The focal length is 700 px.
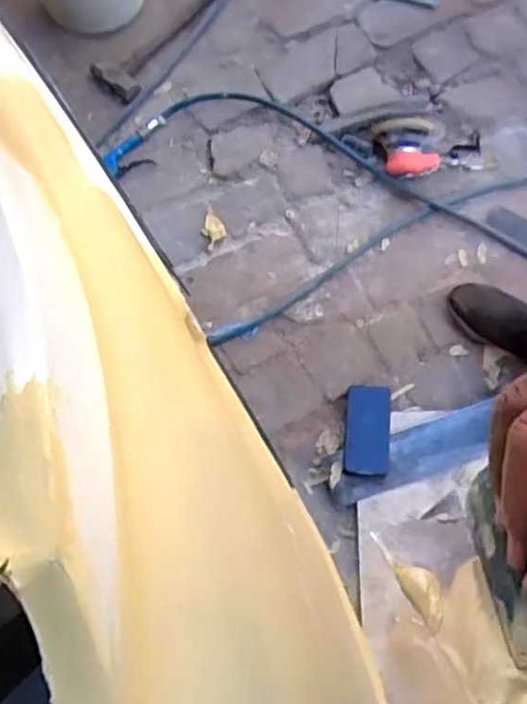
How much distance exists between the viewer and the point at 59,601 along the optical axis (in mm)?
366

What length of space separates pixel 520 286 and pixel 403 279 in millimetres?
214

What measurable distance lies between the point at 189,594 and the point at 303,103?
3.681ft

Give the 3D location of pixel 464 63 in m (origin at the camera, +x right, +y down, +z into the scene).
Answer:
(0.402, -0.577, 1.348)

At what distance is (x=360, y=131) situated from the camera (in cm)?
130.9

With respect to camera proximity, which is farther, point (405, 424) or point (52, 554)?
point (405, 424)

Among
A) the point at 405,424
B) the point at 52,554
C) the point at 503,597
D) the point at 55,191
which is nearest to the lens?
the point at 503,597

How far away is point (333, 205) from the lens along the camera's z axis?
130.8 cm

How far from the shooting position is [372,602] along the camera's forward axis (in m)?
1.10

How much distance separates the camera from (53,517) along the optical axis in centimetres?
37.9

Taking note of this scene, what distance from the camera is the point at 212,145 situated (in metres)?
1.37

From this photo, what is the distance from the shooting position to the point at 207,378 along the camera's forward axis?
0.64m

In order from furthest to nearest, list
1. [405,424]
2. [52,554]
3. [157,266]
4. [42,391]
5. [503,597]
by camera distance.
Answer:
[405,424] → [157,266] → [42,391] → [52,554] → [503,597]

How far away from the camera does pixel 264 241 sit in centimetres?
129.9

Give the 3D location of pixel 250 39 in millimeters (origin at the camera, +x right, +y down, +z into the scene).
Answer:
(-26, -634, 1396)

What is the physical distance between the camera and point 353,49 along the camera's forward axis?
1.39m

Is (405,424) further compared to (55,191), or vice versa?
(405,424)

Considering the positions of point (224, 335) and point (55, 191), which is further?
point (224, 335)

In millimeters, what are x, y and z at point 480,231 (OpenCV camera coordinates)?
(399, -221, 1251)

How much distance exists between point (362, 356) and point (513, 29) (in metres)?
0.74

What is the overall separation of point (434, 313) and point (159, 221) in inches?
21.24

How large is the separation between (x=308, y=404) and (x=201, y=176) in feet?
1.62

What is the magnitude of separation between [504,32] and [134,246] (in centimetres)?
107.5
